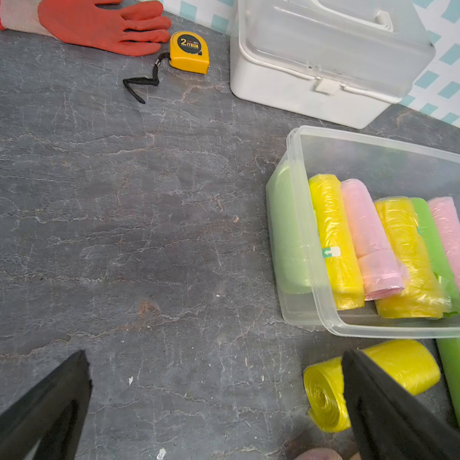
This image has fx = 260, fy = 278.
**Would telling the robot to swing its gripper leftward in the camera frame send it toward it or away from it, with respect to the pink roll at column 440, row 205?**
Away from it.

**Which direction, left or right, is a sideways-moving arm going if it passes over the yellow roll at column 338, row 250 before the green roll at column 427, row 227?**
Right.

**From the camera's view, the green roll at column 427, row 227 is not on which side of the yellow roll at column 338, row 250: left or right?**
Left.

